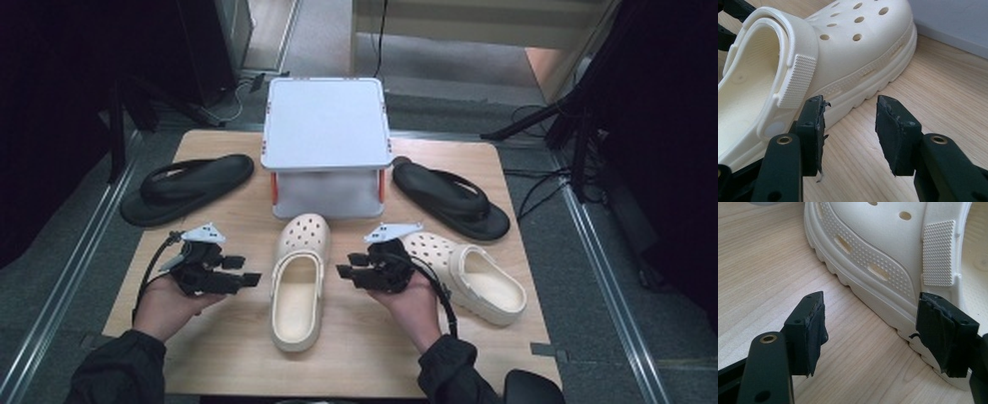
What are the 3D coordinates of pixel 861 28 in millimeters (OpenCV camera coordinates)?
(7, -59, 150)

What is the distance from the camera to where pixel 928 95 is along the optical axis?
0.595ft

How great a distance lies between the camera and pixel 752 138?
0.13 m

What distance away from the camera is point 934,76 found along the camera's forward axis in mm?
191

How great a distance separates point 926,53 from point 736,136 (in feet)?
0.69

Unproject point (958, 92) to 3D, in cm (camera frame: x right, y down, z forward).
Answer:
(9.6, -0.8, 17.8)

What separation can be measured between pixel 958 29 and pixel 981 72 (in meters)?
0.05

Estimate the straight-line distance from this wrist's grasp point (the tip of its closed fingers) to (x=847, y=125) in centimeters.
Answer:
6.9

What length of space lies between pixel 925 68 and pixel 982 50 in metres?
0.05

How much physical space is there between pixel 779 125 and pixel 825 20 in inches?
3.83

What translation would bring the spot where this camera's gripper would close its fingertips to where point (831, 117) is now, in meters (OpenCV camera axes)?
(-0.018, 0.009, 0.058)

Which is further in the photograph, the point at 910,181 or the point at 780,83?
the point at 910,181

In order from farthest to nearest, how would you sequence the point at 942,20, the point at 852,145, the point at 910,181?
the point at 942,20 > the point at 852,145 > the point at 910,181

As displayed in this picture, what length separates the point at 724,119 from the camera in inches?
6.39

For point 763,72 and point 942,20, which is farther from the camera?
point 942,20

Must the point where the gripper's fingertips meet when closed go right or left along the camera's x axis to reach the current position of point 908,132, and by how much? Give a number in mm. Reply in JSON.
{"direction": "right", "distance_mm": 24}

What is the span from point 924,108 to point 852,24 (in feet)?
0.32

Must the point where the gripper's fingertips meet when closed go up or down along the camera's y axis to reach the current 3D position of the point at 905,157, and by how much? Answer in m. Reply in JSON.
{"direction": "down", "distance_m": 0.017}

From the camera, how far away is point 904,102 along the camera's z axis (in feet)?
0.60

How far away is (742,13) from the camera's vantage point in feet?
0.67

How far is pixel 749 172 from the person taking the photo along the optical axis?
0.202 ft

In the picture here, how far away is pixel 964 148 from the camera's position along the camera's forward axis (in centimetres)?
15.3

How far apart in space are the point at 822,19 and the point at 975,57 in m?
0.16

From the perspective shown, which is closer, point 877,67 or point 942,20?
point 877,67

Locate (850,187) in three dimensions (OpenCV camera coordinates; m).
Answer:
(-0.003, 0.071, 0.151)

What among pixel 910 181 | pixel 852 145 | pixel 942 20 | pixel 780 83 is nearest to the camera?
pixel 780 83

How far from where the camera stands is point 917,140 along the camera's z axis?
0.249 ft
